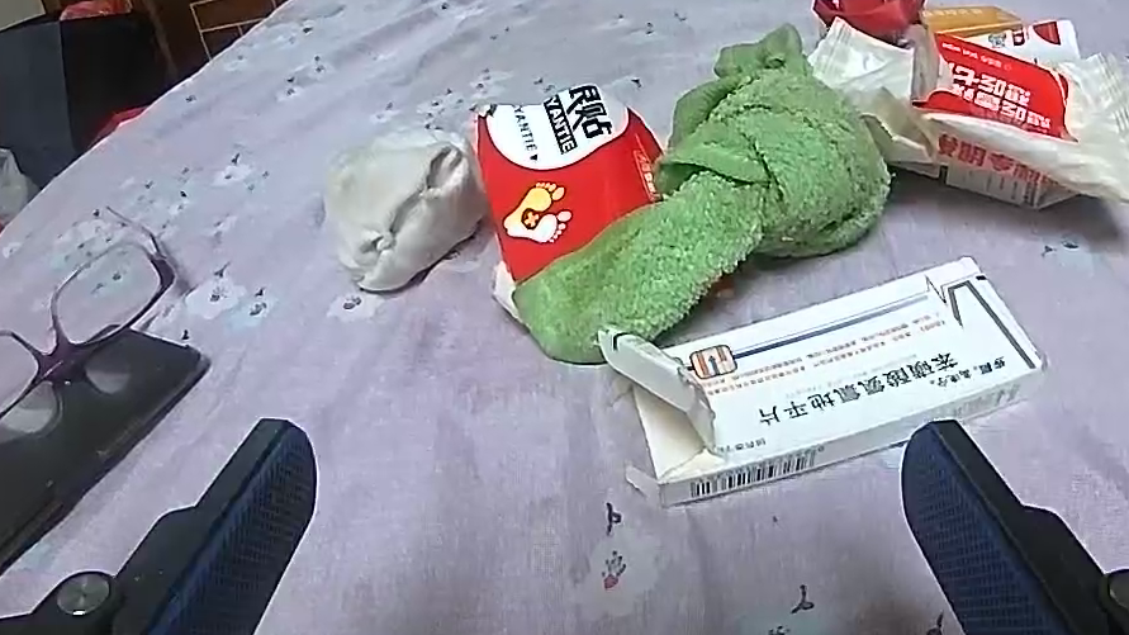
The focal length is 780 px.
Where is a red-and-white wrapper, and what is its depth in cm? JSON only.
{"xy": [565, 186], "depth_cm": 26.6}
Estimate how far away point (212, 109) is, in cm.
52.8
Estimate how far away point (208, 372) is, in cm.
27.0
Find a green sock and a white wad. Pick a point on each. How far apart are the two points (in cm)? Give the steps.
Green sock: at (730, 193), depth ≈ 23.0 cm
White wad: at (401, 205), depth ≈ 27.1 cm
Offset in the image plane ≈ 11.0 cm
Depth offset = 27.1 - 23.0 = 4.1 cm
Distance = √(offset in the image plane² + depth offset²) = √(11.0² + 4.1²) = 11.7 cm
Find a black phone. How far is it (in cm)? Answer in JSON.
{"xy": [33, 472], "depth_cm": 22.1}
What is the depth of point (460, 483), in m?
0.209
